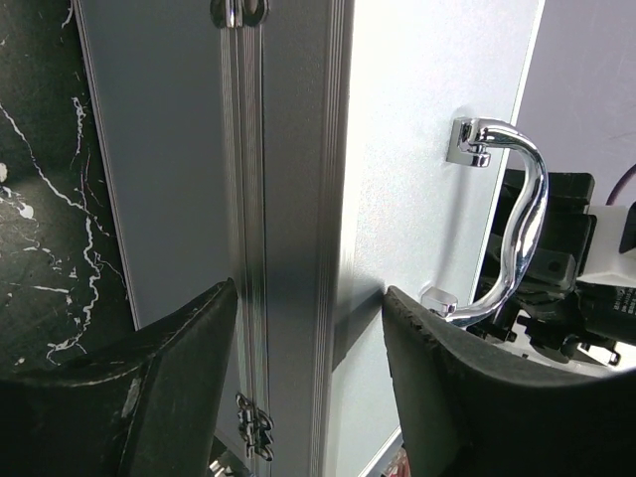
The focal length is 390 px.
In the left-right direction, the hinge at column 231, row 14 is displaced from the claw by 21mm left.
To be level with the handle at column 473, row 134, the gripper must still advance 41mm.
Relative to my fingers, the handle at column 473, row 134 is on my right.
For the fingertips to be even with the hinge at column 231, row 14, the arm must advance 35mm.
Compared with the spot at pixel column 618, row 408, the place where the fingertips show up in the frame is higher.
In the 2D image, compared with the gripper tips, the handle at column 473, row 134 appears higher.
